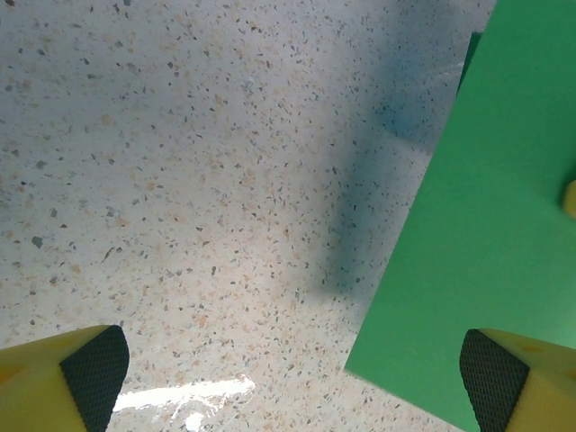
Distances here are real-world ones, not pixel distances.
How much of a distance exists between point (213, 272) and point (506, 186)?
0.141 meters

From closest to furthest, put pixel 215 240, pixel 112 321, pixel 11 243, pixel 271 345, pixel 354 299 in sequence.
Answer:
1. pixel 11 243
2. pixel 112 321
3. pixel 215 240
4. pixel 271 345
5. pixel 354 299

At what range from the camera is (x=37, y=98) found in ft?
0.423

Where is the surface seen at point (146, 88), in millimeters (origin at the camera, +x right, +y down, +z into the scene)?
(-62, -55, 152)

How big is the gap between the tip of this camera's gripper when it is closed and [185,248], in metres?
0.088

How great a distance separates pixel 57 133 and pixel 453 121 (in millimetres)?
166

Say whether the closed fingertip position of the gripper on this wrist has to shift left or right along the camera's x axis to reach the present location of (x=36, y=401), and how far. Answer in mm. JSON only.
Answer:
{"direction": "left", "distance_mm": 47}

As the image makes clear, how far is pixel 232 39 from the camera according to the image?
0.176m

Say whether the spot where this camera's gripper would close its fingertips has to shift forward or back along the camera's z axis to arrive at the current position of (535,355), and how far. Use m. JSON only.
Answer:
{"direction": "back", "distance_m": 0.022}

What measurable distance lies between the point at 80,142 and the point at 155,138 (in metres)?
0.029

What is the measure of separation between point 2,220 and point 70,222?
21 mm

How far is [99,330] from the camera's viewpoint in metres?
0.084

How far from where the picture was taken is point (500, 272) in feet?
0.516

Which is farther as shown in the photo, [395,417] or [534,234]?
[395,417]

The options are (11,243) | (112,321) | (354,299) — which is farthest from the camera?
(354,299)

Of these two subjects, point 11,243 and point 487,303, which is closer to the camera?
point 11,243

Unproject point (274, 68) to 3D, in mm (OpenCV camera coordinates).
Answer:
(-7, -80, 191)

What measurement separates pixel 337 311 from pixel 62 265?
0.155 m

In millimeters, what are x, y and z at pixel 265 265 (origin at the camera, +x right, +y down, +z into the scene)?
(-12, 27, 190)

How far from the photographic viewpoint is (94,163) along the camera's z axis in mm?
141

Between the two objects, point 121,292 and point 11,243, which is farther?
point 121,292

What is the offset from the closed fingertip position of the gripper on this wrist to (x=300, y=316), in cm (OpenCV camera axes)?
(0.6, 2.5, 11.2)

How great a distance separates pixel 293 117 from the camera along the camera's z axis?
19.9 centimetres

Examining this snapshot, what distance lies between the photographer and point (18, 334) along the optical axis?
0.127 metres

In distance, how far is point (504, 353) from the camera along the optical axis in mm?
74

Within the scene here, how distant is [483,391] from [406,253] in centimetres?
8.5

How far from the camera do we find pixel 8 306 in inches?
4.93
